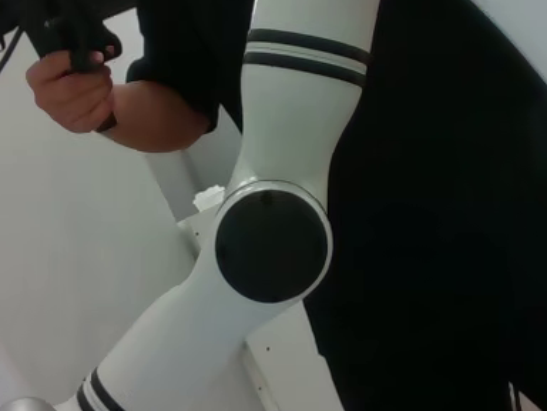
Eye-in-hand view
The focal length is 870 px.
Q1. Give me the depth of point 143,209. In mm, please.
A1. About 1946 mm.

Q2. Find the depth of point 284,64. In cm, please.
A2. It's roughly 45.6 cm from the lens.

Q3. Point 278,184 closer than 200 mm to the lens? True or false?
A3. False

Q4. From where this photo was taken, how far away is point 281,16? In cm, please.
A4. Somewhere near 45.5 cm.

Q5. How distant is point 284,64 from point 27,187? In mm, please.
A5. Looks like 1463 mm.

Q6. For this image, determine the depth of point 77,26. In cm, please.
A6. I'd say 81.2 cm.

